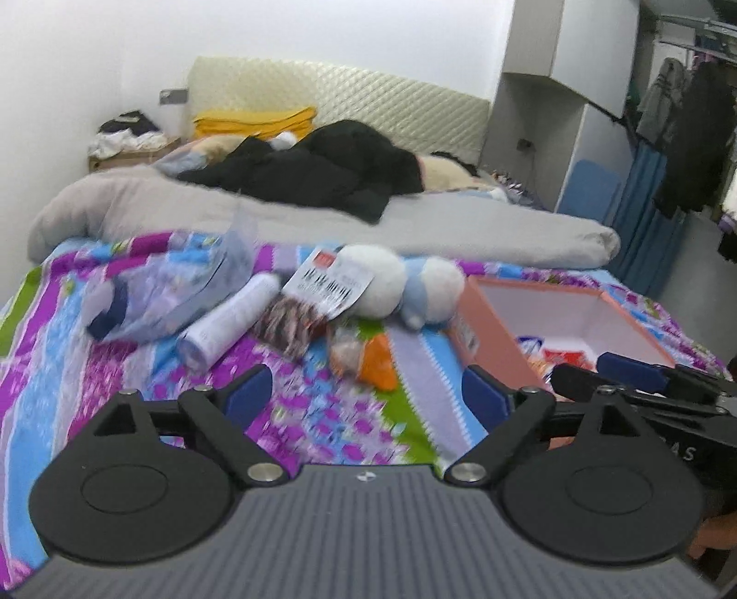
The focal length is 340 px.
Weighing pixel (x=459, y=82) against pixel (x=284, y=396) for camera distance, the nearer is pixel (x=284, y=396).
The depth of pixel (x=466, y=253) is 29.9 in.
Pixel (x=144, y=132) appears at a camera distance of 56.0 in.
